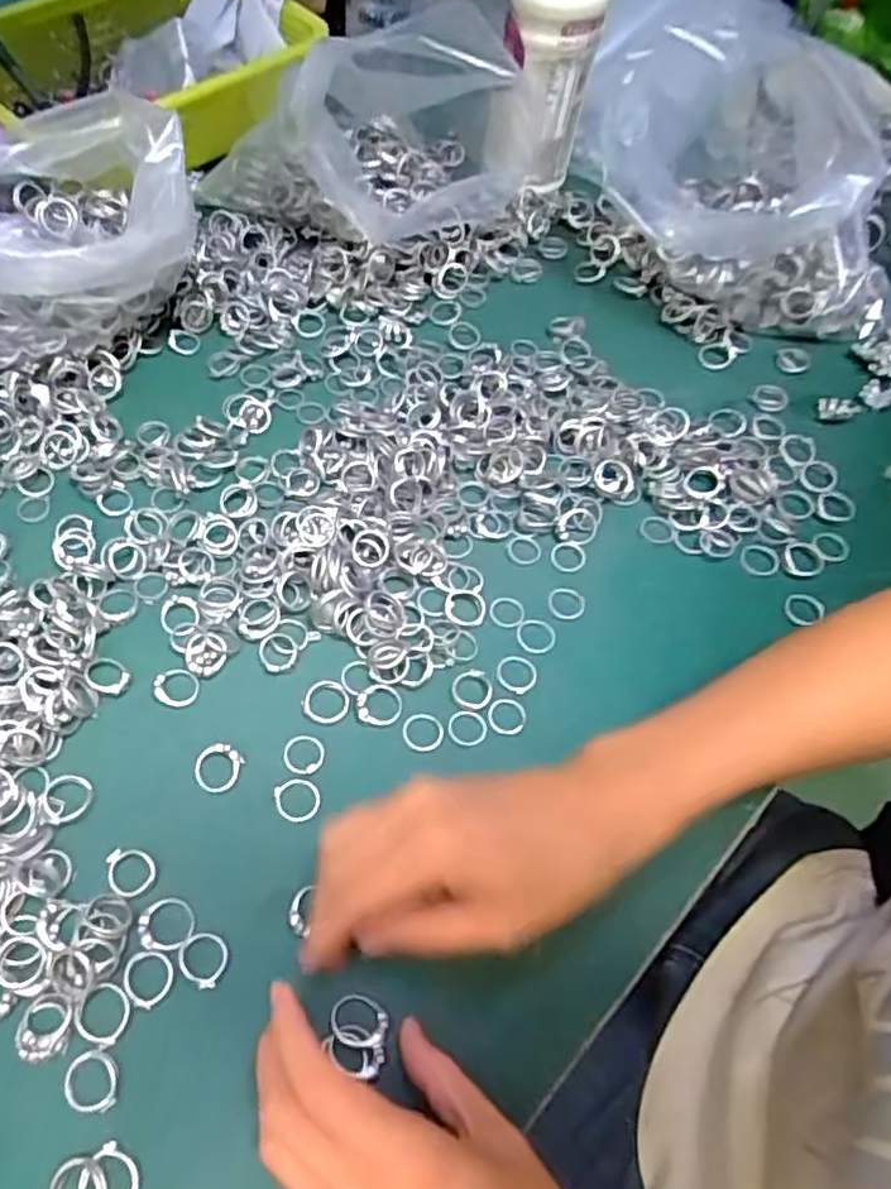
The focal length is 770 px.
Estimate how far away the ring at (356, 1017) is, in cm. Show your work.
Endpoints: (329, 1020), (389, 1020)
Real span ~ 2.4 cm
Apparent span = 389 - 329 = 60 px
Distance from the camera = focal length * real span / apparent span = 770 * 2.4 / 60 = 30.8 cm
